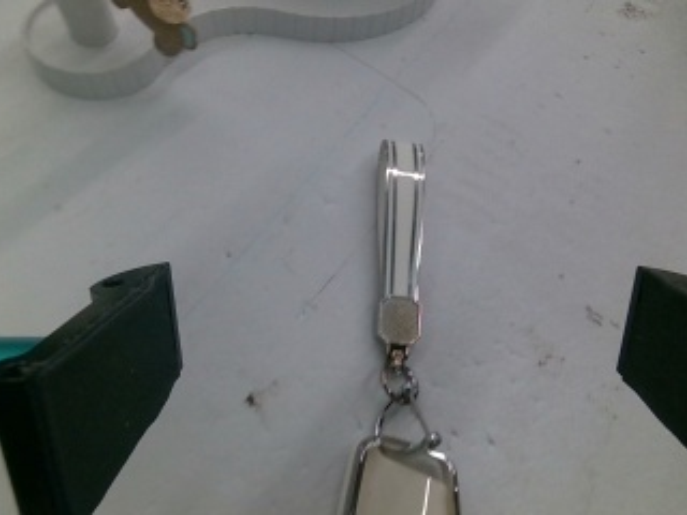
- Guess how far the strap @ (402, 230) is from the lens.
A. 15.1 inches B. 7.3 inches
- B
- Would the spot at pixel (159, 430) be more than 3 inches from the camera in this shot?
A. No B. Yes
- B
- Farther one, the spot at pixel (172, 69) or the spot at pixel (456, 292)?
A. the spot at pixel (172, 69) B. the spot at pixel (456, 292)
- A
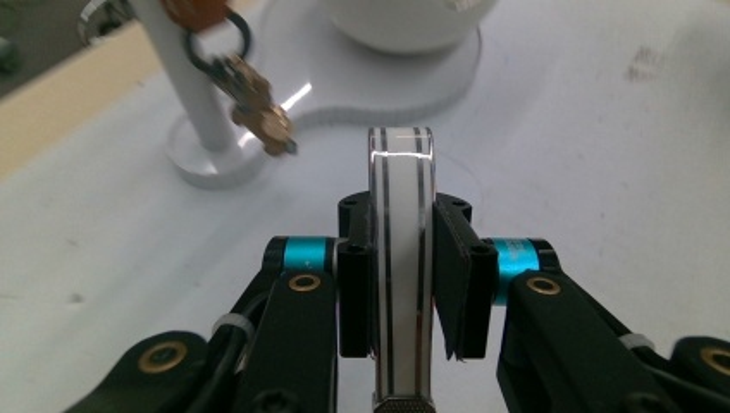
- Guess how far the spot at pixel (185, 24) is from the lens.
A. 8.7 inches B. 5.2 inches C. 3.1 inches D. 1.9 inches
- B
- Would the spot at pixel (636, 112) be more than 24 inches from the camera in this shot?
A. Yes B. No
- B
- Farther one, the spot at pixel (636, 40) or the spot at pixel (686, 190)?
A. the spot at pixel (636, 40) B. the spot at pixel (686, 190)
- A
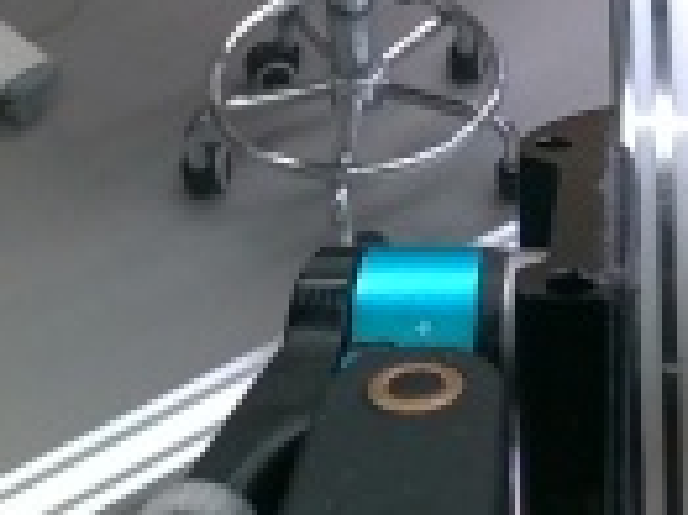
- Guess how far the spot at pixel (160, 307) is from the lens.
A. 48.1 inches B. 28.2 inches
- A
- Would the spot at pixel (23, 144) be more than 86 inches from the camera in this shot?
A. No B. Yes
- A
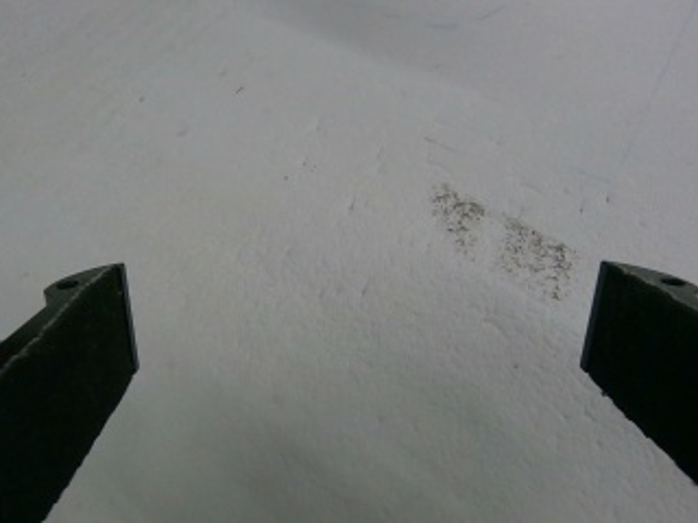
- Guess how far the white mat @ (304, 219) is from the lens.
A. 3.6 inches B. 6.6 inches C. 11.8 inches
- B
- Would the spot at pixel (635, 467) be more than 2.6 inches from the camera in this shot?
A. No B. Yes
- B
